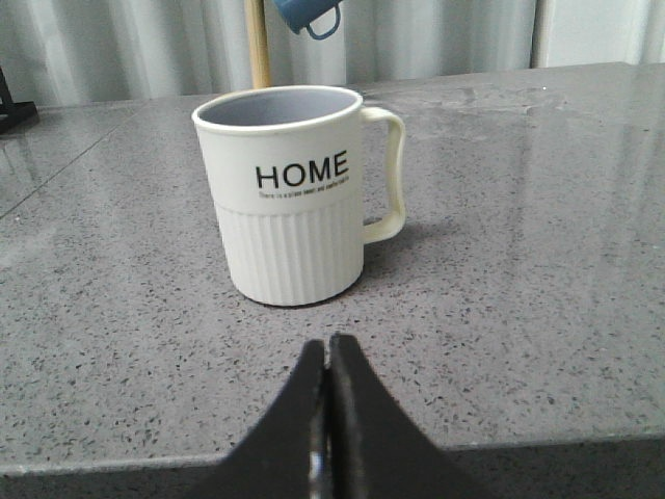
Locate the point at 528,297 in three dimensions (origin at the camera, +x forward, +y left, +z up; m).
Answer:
(0.261, -0.101, -0.031)

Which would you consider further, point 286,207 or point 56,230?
point 56,230

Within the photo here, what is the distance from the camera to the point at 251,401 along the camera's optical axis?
0.211 m

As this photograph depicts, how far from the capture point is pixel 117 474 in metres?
0.189

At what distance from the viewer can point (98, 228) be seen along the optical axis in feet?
1.204

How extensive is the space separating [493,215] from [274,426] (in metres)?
0.294

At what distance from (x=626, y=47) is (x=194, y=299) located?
734 millimetres

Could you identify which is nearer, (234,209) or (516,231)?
(234,209)

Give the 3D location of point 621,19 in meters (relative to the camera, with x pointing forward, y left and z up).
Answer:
(0.714, -0.405, 0.302)

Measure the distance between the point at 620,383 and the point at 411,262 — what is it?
0.122 metres

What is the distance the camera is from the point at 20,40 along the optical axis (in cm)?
72.4

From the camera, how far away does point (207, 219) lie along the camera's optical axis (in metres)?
0.367

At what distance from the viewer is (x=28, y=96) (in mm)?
750

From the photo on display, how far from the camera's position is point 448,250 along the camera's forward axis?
0.308 meters

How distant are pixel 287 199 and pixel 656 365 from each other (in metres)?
0.172

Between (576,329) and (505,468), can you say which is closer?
(505,468)

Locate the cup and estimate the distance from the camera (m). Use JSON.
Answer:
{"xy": [292, 191], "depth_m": 0.234}

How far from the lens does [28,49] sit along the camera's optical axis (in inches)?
28.60
